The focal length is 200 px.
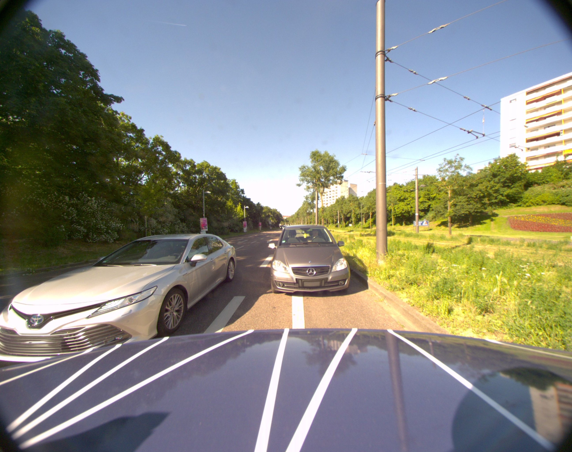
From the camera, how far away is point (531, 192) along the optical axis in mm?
34511

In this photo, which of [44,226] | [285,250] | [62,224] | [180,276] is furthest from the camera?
[62,224]

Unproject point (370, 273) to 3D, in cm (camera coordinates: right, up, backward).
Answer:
(228, -124, -551)

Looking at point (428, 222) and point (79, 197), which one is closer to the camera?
point (79, 197)

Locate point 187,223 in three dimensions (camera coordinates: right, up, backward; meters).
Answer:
(-13.72, 0.72, -27.81)

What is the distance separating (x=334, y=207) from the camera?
62329 mm

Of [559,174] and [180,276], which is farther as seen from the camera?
[559,174]

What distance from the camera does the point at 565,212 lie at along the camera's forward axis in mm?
29598

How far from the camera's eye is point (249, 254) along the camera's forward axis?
12.4 metres

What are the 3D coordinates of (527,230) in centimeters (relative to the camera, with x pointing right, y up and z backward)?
(3238, -28, -2709)

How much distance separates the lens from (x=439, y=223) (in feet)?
136

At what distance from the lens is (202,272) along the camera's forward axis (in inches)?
158

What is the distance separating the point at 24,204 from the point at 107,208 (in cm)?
575

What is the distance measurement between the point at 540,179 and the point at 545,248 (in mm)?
40938

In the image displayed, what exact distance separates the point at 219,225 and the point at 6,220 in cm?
2403

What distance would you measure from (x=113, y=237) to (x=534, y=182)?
6178 centimetres

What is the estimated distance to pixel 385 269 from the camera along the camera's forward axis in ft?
19.4

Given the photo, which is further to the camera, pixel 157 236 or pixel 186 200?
pixel 186 200

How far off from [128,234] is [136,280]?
58.2 feet

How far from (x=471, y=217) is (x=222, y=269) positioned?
44.4 m

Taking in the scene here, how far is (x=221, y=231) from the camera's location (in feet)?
114

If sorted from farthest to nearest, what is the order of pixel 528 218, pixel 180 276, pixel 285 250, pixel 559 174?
pixel 559 174
pixel 528 218
pixel 285 250
pixel 180 276

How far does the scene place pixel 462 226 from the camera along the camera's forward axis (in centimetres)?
3524
